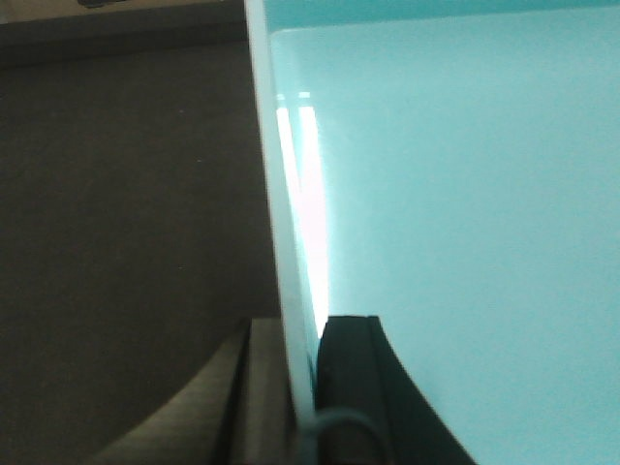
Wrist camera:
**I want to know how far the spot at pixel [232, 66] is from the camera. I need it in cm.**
82.2 cm.

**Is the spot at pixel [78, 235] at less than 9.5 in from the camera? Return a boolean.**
False

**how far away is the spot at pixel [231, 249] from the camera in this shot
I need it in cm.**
58.2 cm.

